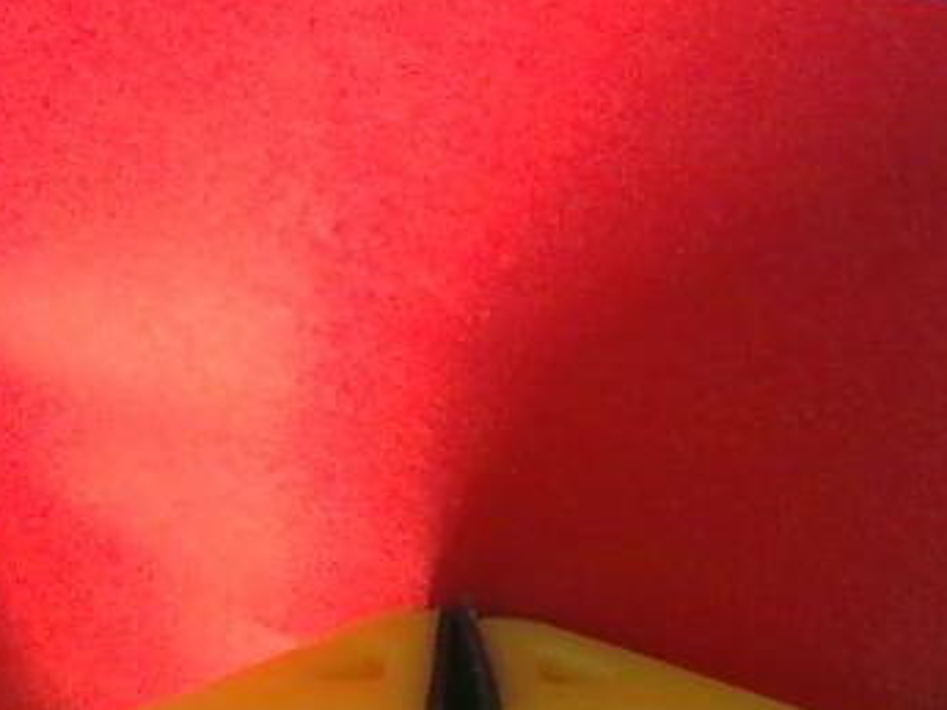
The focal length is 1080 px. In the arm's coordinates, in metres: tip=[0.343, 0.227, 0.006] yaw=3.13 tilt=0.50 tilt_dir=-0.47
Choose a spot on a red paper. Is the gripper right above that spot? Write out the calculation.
Red paper: at (681, 306)
Spot straight below the gripper: (466, 664)
Gap right in the picture ≈ 0.019 m
Gap up in the picture ≈ 0.035 m
Picture right, in the arm's axes = (cos(yaw), sin(yaw)) = (cos(3.13), sin(3.13)) = (-1.000, 0.012)
Picture up, in the arm's axes = (-sin(yaw), cos(yaw)) = (-0.012, -1.000)
Move = gap right * picture right + gap up * picture up = 0.019 * (-1.000, 0.012) + 0.035 * (-0.012, -1.000) = (-0.019, -0.035) m
Goal = tip + move = (0.343, 0.227) + (-0.019, -0.035) = (0.324, 0.192) m
Length of the move = sqrt((-0.019)^2 + (-0.035)^2) = 0.040 m
Lined up (within 0.02 m)? 0.040 >= 0.02, so no
